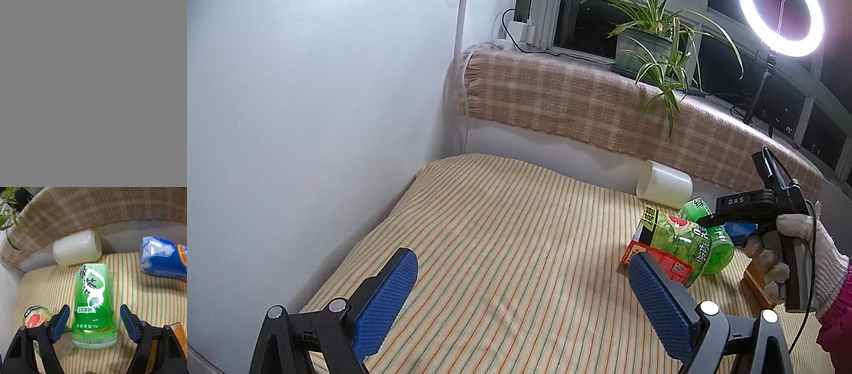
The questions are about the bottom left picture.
Input: How much distance separates the camera from the white cup @ [77, 250]? Round it.
Output: 16 cm.
Input: From the viewpoint of this shot, is the green cup @ [94, 306] under 6 cm away?
Output: No.
Input: Which of the spot at [110, 321] or the grapefruit-print cup @ [35, 317] is the shorter distance from the camera?
Output: The spot at [110, 321].
Input: Check if the spot at [146, 284] is closer to camera than the spot at [21, 291].
Output: Yes.
Input: How far back from the lens is the plaid-covered sill @ [82, 211]? Round it.
Output: 13 cm.
